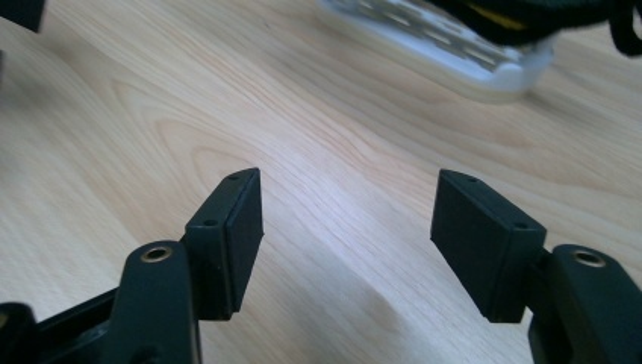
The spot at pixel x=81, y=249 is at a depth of thirteen centimetres.
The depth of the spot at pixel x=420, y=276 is thirteen centimetres.
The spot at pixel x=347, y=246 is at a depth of fourteen centimetres.
